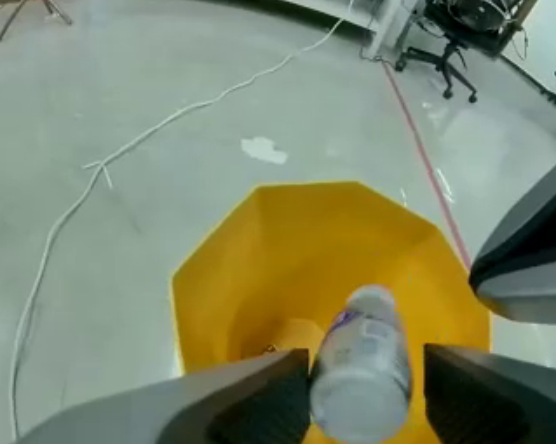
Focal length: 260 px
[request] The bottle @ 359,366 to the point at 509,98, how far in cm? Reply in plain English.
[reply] A string stretched from the bottle @ 359,366 to the point at 509,98 would measure 356.1 centimetres.
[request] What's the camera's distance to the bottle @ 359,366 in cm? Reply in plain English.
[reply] The distance between the lens and the bottle @ 359,366 is 7.7 centimetres.
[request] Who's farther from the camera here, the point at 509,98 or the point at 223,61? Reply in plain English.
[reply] As for the point at 509,98 and the point at 223,61, the farther away is the point at 509,98.
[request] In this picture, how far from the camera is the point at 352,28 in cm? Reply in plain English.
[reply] The z-distance from the camera to the point at 352,28 is 172.5 centimetres.
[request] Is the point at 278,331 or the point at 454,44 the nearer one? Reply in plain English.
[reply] Comparing how far the point at 278,331 and the point at 454,44 are from the camera, the nearer is the point at 278,331.
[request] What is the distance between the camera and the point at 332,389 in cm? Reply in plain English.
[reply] In camera coordinates, the point at 332,389 has a depth of 7.7 centimetres.
